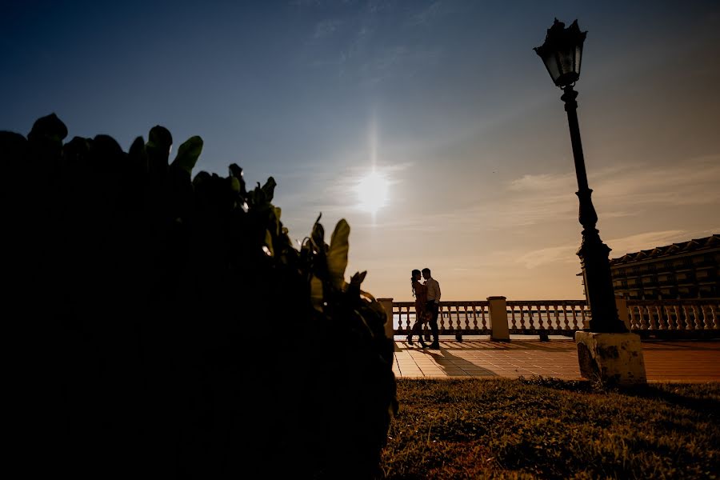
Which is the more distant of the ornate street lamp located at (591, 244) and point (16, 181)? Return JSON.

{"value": "ornate street lamp located at (591, 244)"}

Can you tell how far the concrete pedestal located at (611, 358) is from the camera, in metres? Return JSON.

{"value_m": 4.485}

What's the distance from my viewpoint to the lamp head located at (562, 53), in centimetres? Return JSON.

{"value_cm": 492.2}

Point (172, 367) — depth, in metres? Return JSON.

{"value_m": 1.768}

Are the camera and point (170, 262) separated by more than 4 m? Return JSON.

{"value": false}

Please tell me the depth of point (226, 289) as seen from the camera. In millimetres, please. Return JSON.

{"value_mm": 1824}

